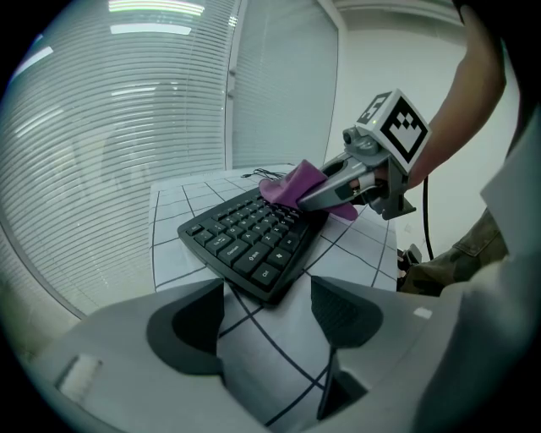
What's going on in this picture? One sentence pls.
A person uses a hand-held gripper with a black-and-white marker cube on it to hold a purple cloth against a black keyboard on a white table with a black grid pattern, seen from a second gripper's camera.
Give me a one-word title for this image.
Cleaning
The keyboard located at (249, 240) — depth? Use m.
around 0.131m
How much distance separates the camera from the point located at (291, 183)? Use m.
around 0.173m
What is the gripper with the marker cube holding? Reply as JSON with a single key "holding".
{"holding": "purple cloth"}
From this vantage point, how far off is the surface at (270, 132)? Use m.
around 0.648m
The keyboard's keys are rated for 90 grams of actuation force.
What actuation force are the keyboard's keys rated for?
The keys are rated for 90 grams of actuation force.
